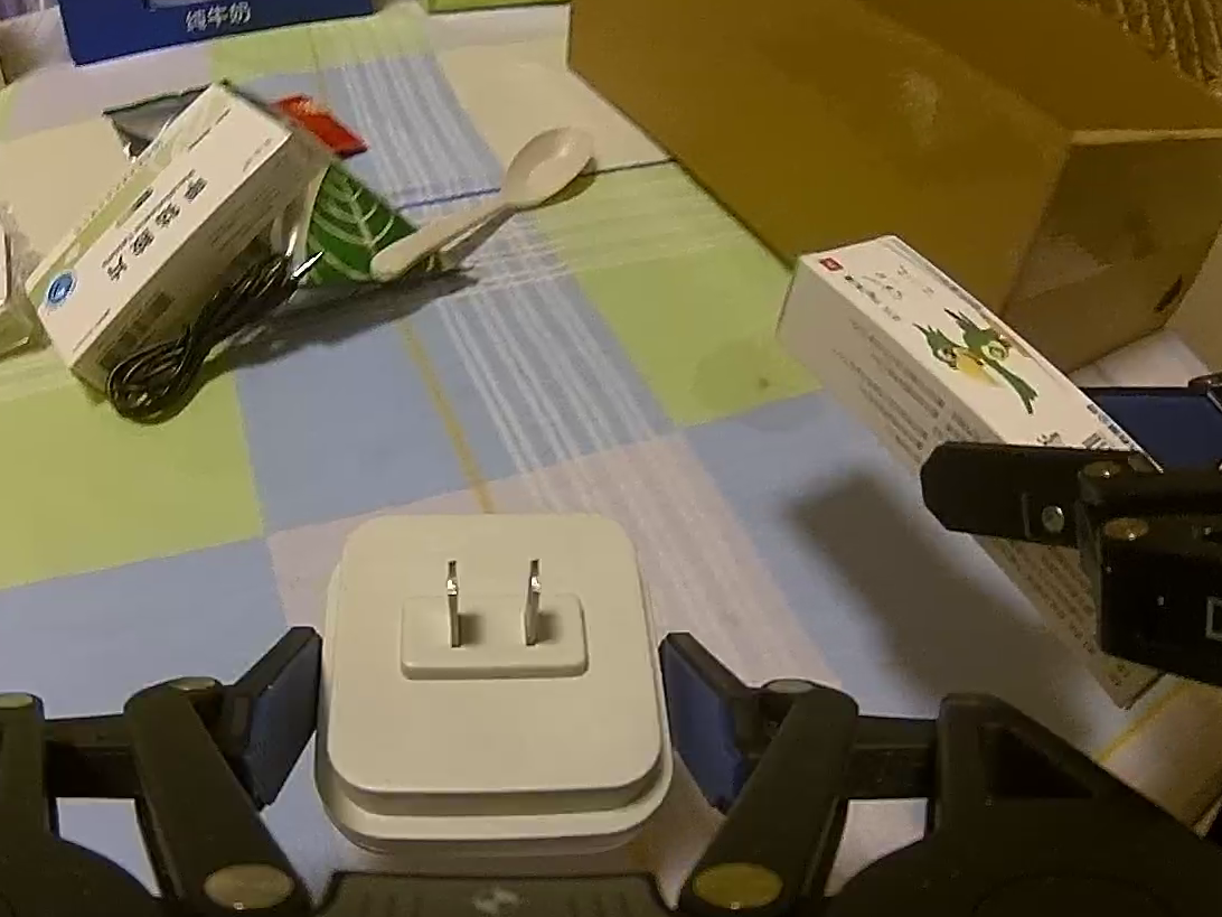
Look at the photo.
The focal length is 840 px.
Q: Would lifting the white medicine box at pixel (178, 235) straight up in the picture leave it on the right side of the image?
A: no
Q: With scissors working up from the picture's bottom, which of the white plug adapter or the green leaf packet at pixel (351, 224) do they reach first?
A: the white plug adapter
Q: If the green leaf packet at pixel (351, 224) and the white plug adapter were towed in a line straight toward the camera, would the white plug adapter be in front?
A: yes
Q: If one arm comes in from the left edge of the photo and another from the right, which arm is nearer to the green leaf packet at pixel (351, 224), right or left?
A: left
